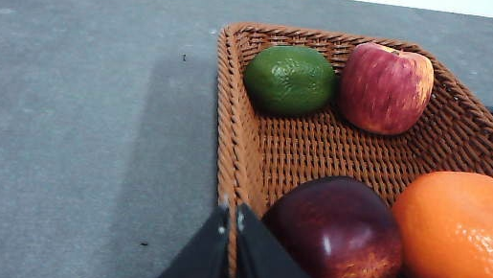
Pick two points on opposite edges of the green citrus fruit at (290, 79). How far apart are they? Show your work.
Actual size: about 5.9 cm
Endpoints: (290, 45), (290, 116)
Apparent size = 116 - 45 = 71 px
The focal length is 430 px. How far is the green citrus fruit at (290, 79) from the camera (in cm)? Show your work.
Distance from the camera = focal length * actual size / apparent size = 430 * 5.9 / 71 = 35.7 cm
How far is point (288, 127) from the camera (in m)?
0.36
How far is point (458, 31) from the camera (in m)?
0.68
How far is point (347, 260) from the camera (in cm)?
19.1
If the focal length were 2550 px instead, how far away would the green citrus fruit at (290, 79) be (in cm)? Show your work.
Distance from the camera = focal length * actual size / apparent size = 2550 * 5.9 / 71 = 211.9 cm
